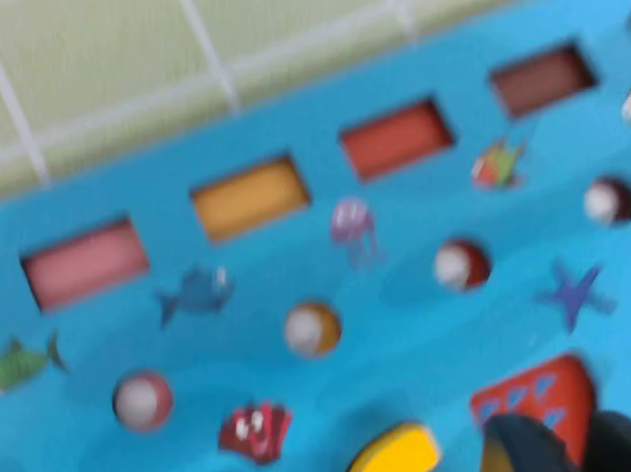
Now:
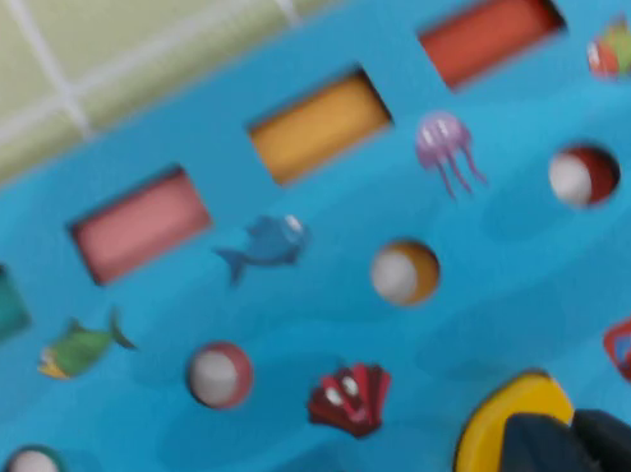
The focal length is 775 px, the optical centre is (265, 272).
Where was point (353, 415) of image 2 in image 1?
[256, 446]
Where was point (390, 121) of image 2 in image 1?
[309, 201]
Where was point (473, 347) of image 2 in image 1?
[362, 396]
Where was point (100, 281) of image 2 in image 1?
[43, 307]
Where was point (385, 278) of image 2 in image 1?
[294, 331]
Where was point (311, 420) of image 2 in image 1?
[219, 447]
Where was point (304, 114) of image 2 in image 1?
[240, 185]
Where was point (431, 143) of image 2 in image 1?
[343, 223]
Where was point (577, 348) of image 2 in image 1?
[447, 405]
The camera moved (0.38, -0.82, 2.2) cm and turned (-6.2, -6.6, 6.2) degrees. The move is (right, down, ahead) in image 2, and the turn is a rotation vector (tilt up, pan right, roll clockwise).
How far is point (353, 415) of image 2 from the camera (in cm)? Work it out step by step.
In image 1: (256, 446)
Lens distortion: small
Without the rotation = (256, 446) rotated by (6.2, 6.6, -6.2) degrees = (359, 356)
Parallax in y = 356 - 415 = -59 px
Pixels from centre = 356 - 272 = 84 px
Depth = (focal length * move down - pixels from centre * move ahead) / parallax = (775 * (-0.82) - 84 * 2.2) / (-59) = (-635.5 - 184.8) / (-59) = -820.3 / (-59) = 13.9 cm
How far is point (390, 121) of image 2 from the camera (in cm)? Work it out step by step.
In image 1: (309, 201)
Lens distortion: small
Without the rotation = (309, 201) rotated by (6.2, 6.6, -6.2) degrees = (388, 104)
Parallax in y = 104 - 121 = -17 px
Pixels from centre = 104 - 272 = -168 px
Depth = (focal length * move down - pixels from centre * move ahead) / parallax = (775 * (-0.82) - (-168) * 2.2) / (-17) = (-635.5 - (-369.6)) / (-17) = -265.9 / (-17) = 15.6 cm
